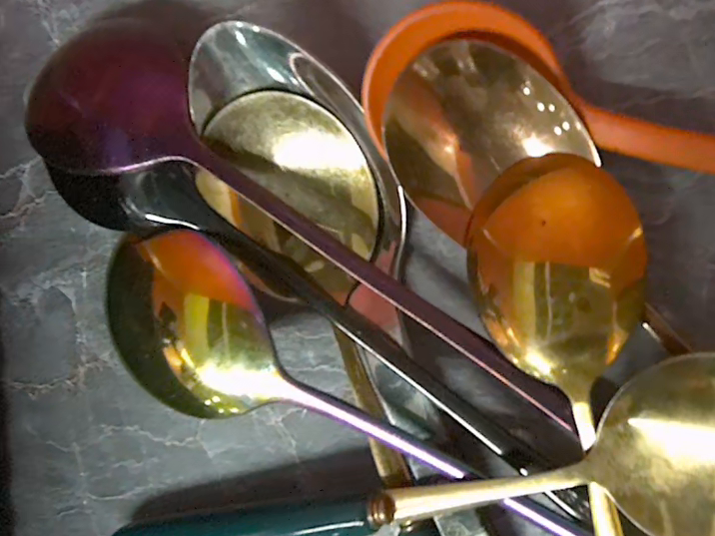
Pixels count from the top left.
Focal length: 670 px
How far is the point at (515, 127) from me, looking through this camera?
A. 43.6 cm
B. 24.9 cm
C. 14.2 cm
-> C.
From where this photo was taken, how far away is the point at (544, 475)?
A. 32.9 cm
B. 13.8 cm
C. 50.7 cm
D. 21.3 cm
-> B.
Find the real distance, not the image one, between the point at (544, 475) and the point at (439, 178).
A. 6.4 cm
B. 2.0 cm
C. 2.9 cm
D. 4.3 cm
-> A.
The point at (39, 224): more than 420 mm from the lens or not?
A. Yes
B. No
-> B.
